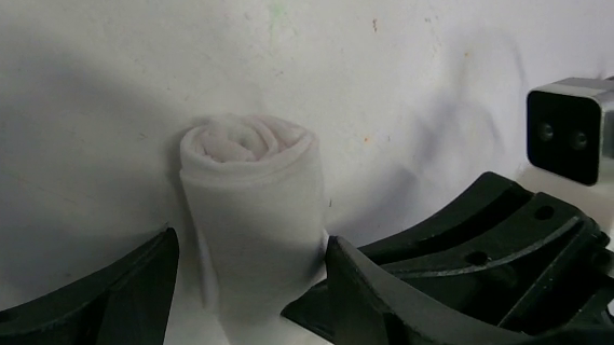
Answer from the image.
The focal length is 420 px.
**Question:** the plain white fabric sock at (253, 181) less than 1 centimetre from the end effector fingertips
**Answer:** no

